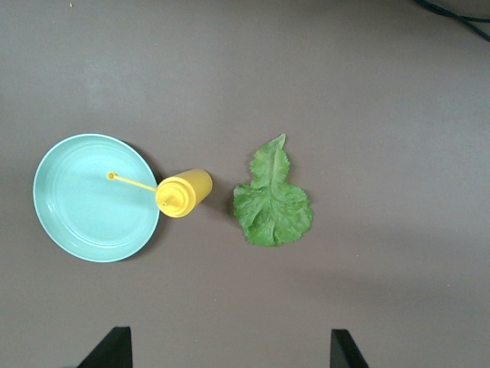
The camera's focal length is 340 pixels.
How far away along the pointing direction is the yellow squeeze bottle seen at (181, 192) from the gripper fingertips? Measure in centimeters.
about 23 centimeters
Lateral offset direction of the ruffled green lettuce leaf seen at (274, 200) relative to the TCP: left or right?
right
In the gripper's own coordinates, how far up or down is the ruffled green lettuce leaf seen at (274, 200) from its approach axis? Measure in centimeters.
up 4 centimeters
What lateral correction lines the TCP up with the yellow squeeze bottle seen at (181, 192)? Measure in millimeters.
left 71 millimeters
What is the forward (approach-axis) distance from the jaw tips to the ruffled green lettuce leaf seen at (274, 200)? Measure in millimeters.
about 362 millimeters
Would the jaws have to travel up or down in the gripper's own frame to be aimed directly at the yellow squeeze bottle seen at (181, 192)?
up
